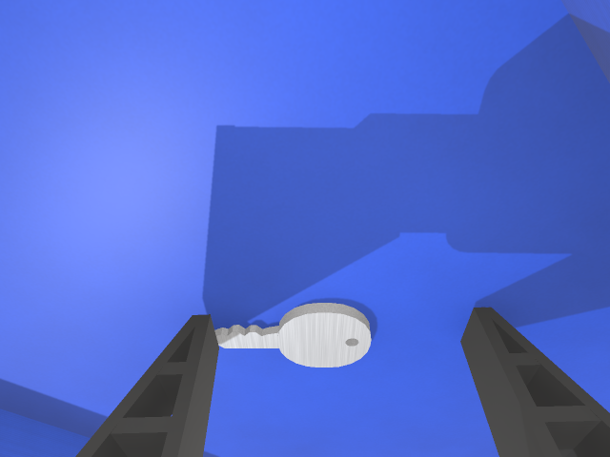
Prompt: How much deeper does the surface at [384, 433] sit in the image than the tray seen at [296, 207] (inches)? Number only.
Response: 2.9

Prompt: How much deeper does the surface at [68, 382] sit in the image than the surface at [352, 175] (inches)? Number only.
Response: 2.3

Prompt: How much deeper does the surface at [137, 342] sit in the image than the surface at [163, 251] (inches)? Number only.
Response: 1.0

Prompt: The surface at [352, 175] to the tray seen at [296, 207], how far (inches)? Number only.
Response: 0.6

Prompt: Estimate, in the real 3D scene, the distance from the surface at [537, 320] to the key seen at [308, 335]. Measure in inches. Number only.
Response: 2.7

